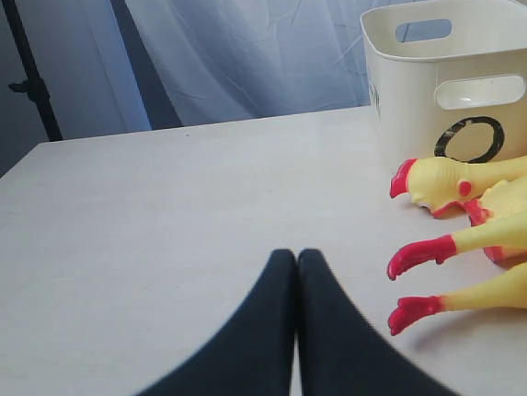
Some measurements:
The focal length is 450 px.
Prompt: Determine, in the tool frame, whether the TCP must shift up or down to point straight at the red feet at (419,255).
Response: down

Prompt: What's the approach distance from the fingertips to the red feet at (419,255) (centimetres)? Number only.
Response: 14.7

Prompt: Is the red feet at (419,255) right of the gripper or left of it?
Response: right

